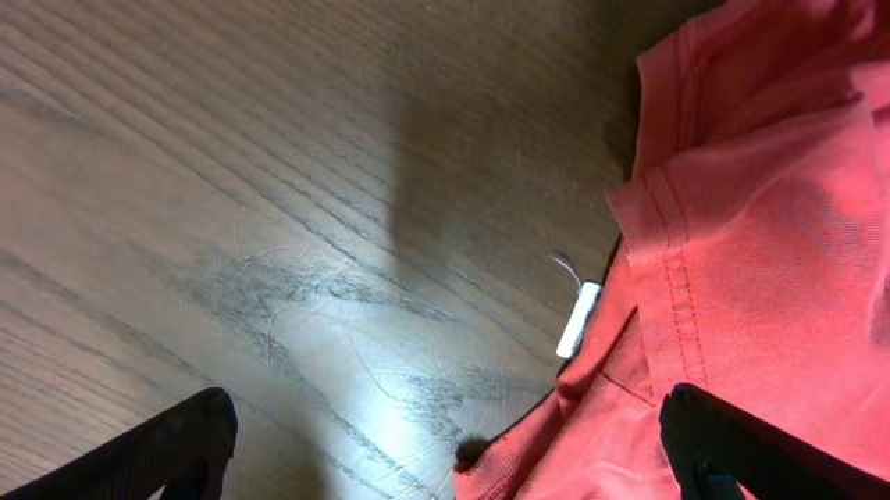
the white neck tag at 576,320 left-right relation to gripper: right
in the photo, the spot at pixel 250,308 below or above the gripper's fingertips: above
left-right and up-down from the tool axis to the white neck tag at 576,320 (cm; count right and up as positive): [5.1, -3.0]
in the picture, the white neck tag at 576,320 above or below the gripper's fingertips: above
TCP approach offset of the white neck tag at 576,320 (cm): 7.6
